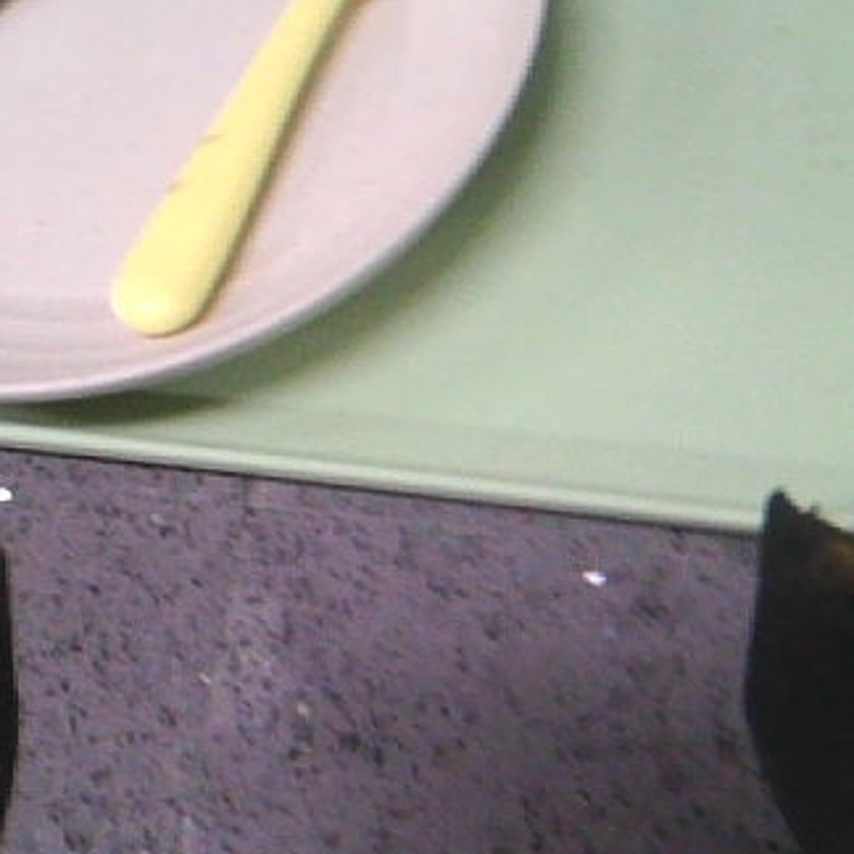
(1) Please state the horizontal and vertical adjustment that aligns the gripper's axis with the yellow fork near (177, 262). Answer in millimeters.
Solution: 43 mm left and 30 mm down
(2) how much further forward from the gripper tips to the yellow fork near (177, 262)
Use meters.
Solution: 0.179 m
